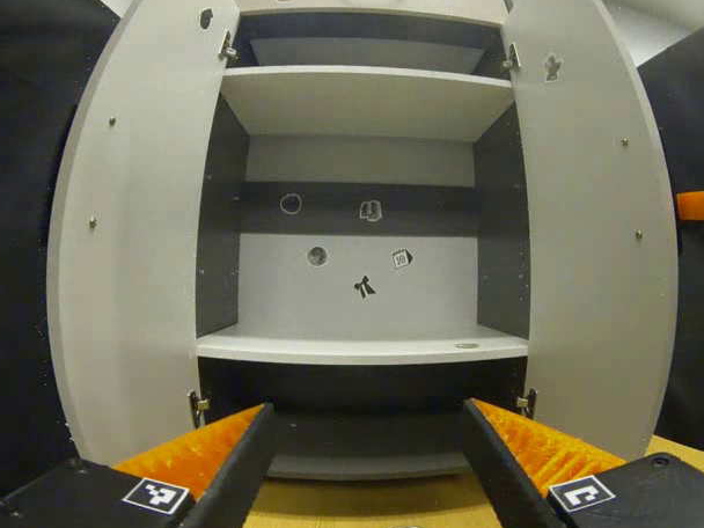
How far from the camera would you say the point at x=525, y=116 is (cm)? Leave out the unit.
44.7
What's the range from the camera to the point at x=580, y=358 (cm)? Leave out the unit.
33.2
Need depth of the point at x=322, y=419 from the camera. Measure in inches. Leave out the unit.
25.0
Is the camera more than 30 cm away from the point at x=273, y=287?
yes
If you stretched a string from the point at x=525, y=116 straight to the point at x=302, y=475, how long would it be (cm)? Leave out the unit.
65.2
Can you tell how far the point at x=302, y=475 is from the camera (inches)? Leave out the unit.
17.0
